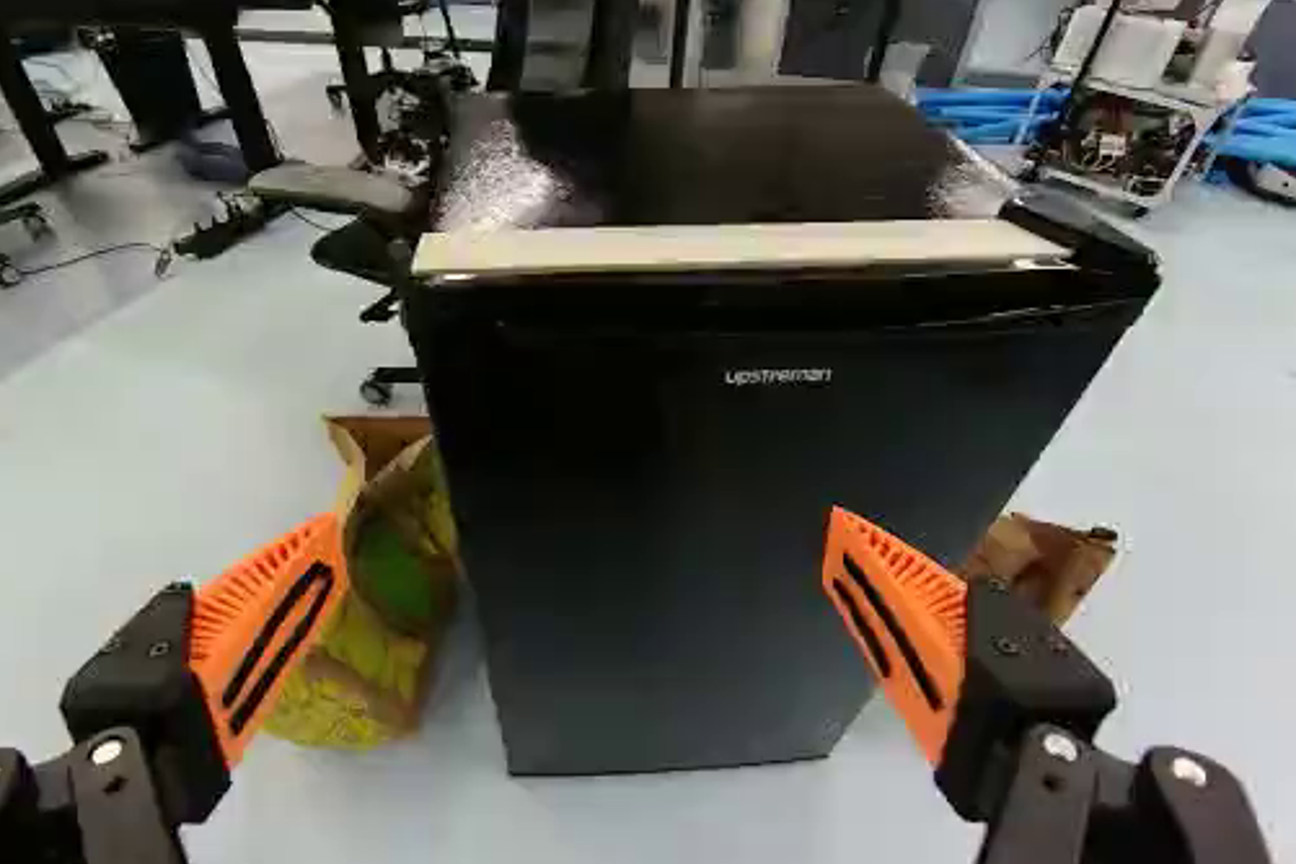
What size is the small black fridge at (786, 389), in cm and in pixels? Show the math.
Actual span ≈ 85.6 cm
Edge pixels: (773, 88), (803, 760)
Span in pixels = √((803 - 773)² + (760 - 88)²) = 673 px
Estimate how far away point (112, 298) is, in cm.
183.0
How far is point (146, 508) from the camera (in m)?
1.237
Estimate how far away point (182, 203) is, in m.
2.341
